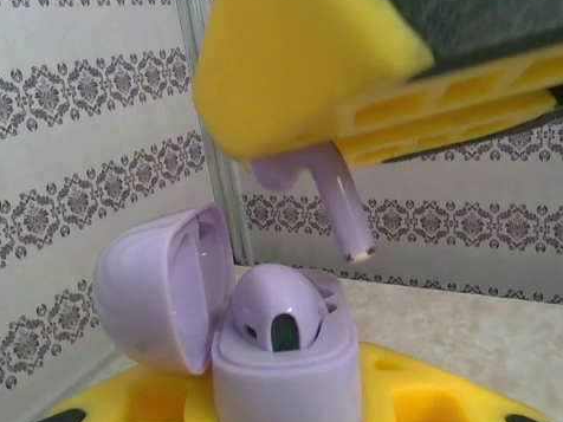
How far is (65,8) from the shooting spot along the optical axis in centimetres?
56.3

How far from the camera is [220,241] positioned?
0.298 feet

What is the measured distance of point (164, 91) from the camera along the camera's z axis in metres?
0.720

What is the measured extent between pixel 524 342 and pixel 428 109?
1.817ft

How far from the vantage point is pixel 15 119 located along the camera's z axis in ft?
1.706

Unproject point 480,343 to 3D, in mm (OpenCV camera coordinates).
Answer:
(232, 154, 539)

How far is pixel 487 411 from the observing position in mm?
63

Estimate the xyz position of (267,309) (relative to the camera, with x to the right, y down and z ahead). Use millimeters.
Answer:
(-2, 13, 61)

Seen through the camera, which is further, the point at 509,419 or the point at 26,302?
the point at 26,302

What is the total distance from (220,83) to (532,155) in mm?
625

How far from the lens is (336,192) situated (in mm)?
77

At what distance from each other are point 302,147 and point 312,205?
2.329 ft

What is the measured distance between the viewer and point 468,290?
709mm

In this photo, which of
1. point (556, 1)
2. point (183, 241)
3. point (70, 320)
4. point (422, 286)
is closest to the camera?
point (556, 1)

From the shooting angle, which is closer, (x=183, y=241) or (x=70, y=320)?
(x=183, y=241)

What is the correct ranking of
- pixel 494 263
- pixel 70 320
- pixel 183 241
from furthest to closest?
1. pixel 494 263
2. pixel 70 320
3. pixel 183 241

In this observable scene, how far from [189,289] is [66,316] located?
1.939ft

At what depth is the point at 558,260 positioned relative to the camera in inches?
24.76

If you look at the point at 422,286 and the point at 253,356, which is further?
the point at 422,286

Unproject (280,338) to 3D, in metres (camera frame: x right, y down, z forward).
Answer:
(0.000, 0.016, 0.060)

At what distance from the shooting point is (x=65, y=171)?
57.9 centimetres

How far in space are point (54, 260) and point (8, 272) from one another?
0.057 m

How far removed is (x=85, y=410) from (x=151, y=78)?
0.688 m
